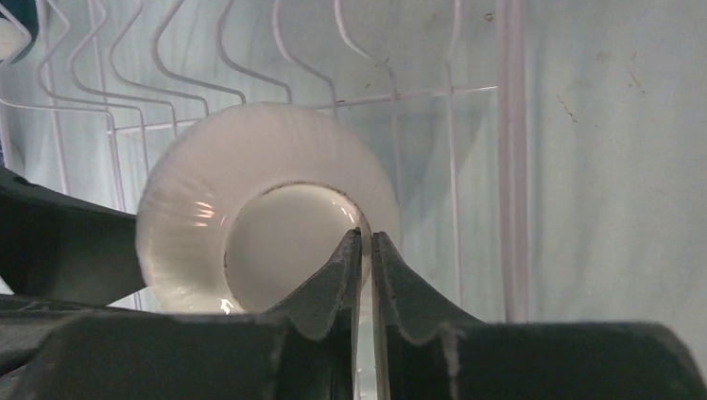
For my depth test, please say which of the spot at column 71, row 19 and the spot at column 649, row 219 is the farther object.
the spot at column 71, row 19
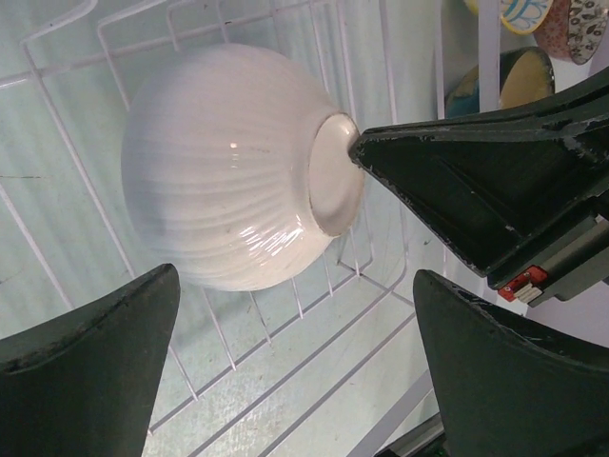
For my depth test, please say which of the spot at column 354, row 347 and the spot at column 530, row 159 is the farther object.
the spot at column 354, row 347
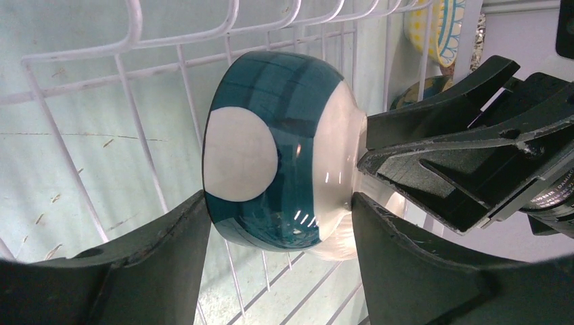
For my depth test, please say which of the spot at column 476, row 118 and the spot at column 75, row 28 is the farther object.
the spot at column 476, row 118
